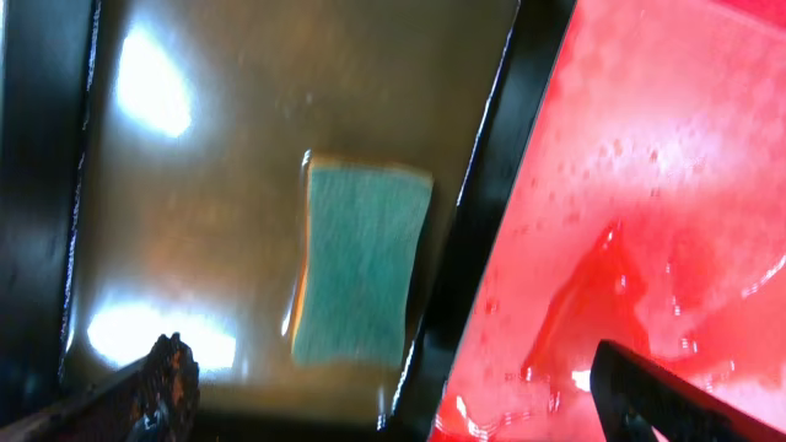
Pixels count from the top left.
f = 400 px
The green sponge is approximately 49 millimetres in width.
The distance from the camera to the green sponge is 176 millimetres.
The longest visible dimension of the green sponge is 92 millimetres.
